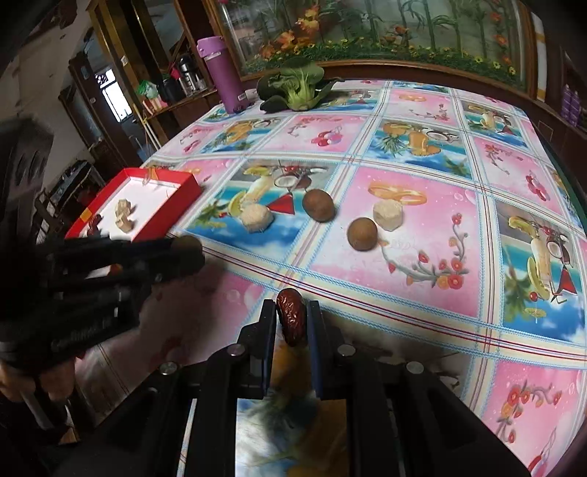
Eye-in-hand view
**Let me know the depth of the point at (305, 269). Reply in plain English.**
The camera sees the point at (305, 269) at a depth of 6.0 inches.

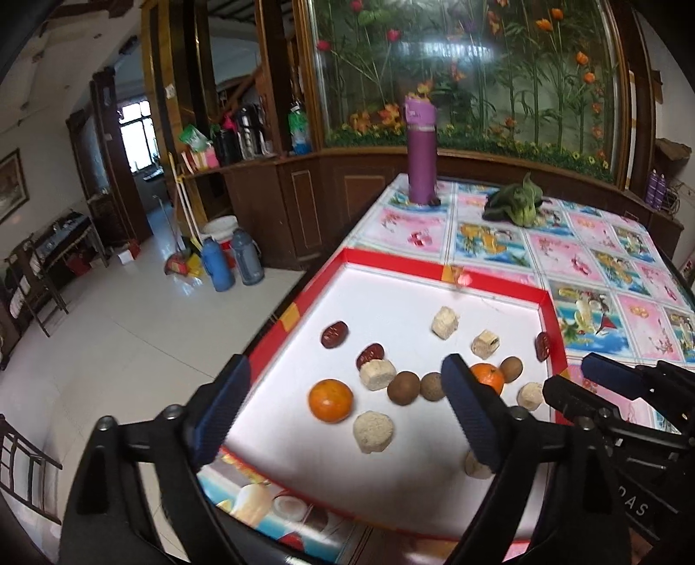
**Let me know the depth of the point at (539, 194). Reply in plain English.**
The camera sees the point at (539, 194) at a depth of 15.1 inches.

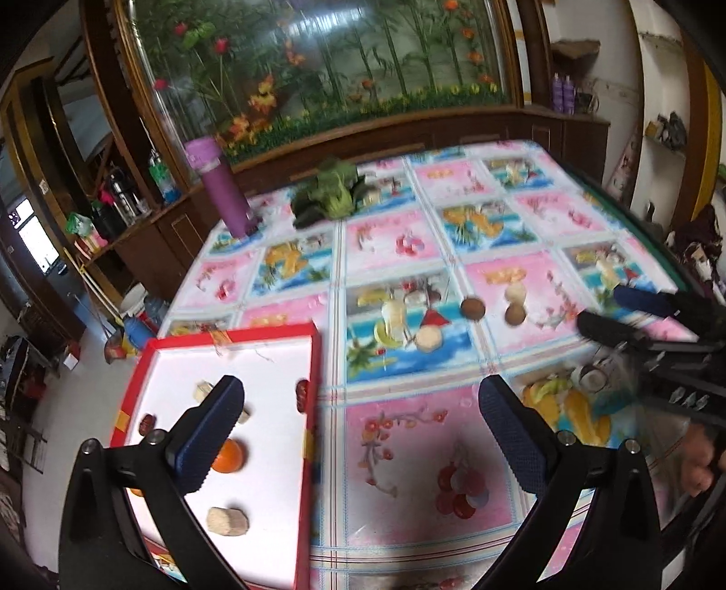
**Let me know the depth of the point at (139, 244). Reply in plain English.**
The camera sees the point at (139, 244) at a depth of 44.9 inches.

